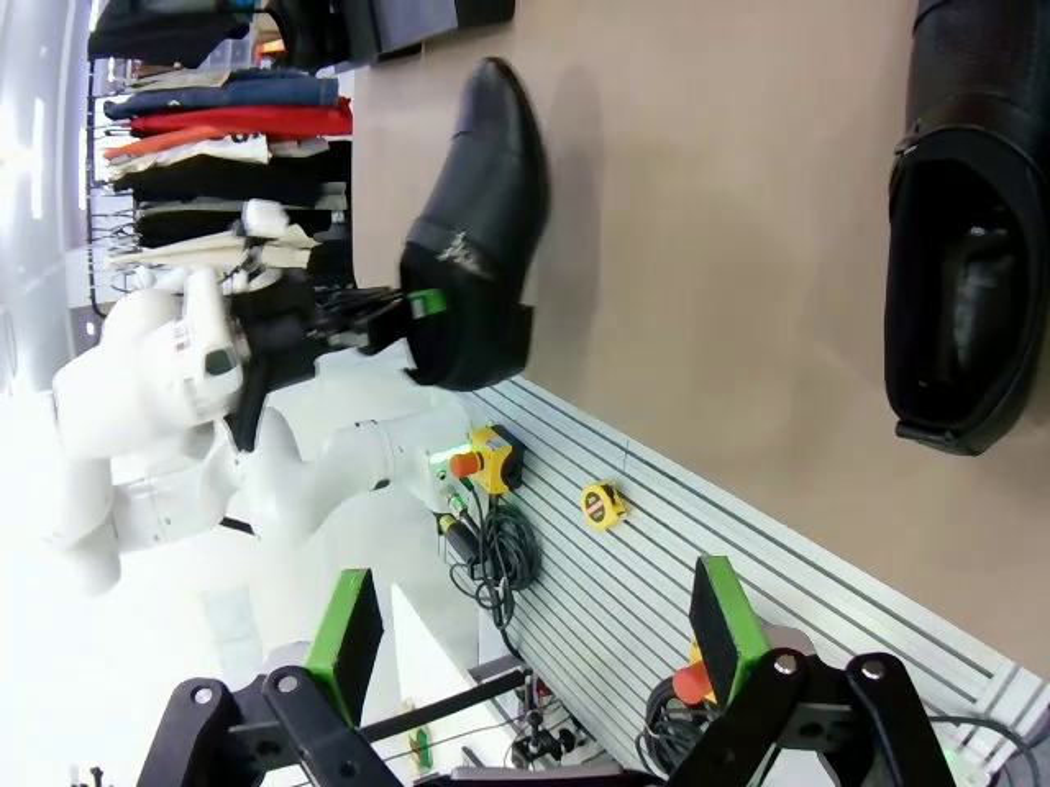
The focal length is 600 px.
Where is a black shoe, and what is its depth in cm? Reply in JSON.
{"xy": [479, 228], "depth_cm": 44.0}
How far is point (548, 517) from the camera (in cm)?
88.3
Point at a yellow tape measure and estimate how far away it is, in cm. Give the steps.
Location: (602, 507)
Edge pixels: (591, 484), (612, 525)
Span in the image = sqrt((612 - 591)^2 + (525 - 484)^2) = 46 px
Physical span: about 5.7 cm
Distance from the camera = focal length * physical span / span in the image = 600 * 5.7 / 46 = 74.3 cm
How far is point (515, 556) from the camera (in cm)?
93.8
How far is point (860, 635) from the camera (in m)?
0.453
